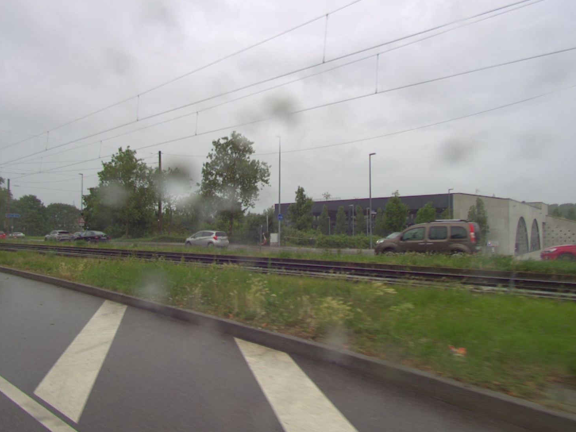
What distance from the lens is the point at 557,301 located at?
5785 millimetres

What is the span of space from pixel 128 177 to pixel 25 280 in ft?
150

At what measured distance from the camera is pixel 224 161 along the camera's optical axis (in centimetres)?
3935

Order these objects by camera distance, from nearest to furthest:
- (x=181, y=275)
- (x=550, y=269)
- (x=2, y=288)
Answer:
(x=181, y=275), (x=2, y=288), (x=550, y=269)

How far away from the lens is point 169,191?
45.9m

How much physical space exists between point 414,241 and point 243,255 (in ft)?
24.2

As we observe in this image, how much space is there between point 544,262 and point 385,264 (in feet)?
14.2

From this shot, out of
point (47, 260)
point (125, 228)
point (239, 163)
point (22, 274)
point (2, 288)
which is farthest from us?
point (125, 228)

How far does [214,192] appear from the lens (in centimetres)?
4144

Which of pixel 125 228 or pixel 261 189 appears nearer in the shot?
pixel 261 189

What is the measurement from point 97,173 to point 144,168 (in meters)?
6.49

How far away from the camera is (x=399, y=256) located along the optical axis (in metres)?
14.6

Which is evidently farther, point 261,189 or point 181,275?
point 261,189

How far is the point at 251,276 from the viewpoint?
771 cm

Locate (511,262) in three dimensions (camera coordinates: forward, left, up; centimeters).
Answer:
(1223, -642, -131)

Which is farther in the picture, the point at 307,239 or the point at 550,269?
the point at 307,239

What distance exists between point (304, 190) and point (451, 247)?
1301 inches

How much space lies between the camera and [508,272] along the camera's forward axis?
38.8 ft

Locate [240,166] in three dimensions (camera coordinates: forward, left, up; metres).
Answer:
(38.62, 4.68, 4.69)

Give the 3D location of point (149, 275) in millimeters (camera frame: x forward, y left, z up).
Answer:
(8383, 3031, -1267)

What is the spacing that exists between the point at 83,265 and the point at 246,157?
2975 cm

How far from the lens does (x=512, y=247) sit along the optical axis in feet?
50.8

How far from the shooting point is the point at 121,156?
5481 centimetres
